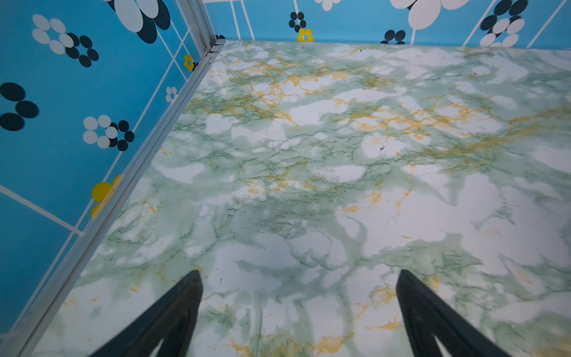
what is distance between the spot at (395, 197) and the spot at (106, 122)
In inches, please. 16.4 inches
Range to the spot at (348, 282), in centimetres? 19.4 centimetres
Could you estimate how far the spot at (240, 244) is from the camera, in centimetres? 21.7 centimetres
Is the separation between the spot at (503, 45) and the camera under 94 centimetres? yes
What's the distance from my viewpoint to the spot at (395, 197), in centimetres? 23.6 centimetres
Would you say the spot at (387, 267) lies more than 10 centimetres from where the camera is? yes
